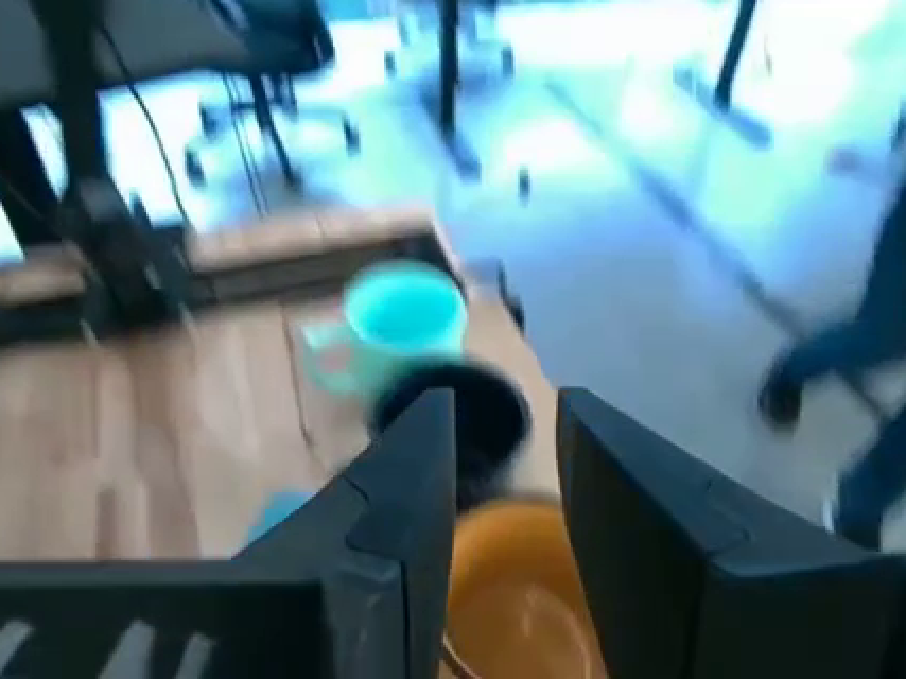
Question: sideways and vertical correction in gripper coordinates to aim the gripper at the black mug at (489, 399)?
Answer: Right 0.017 m / down 0.170 m

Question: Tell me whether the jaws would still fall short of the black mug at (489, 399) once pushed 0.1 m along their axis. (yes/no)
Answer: Yes

